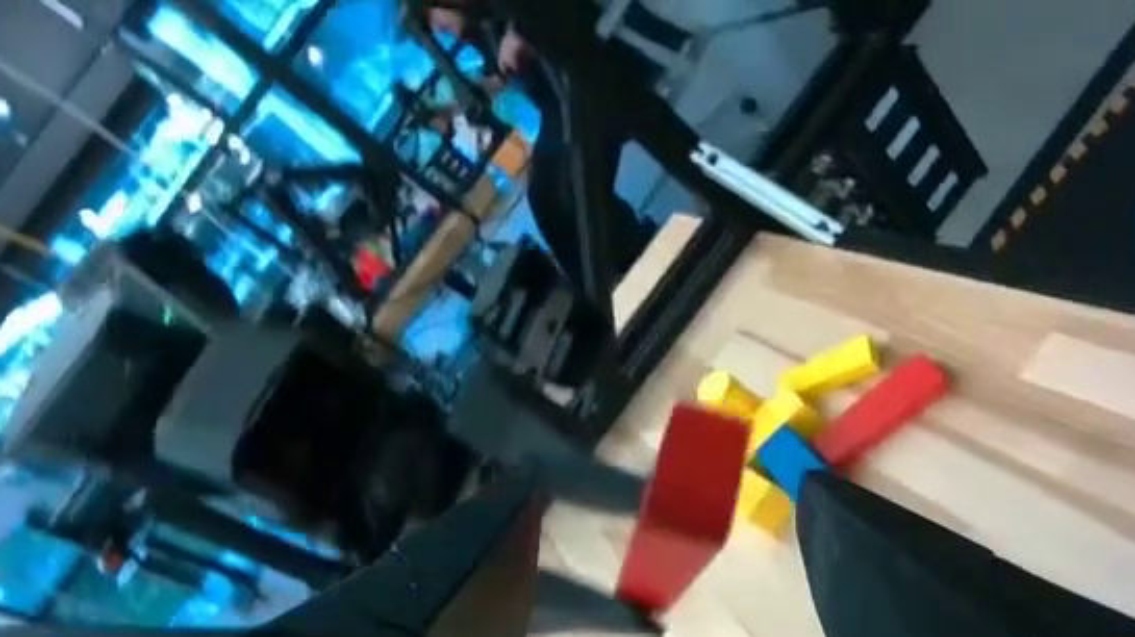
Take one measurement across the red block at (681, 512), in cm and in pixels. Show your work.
True span ≈ 1.7 cm
Opposite edges: (642, 499), (729, 528)
Span in pixels = √((729 − 642)² + (528 − 499)²) = 92 px
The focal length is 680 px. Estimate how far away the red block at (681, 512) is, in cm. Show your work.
Distance = focal length × true span / span in pixels = 680 × 1.7 / 92 = 12.6 cm
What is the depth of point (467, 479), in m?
0.226
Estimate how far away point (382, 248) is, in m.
1.982
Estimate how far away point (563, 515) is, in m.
0.662
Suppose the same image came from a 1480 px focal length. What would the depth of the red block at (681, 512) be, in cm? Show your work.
Distance = focal length × true span / span in pixels = 1480 × 1.7 / 92 = 27.3 cm
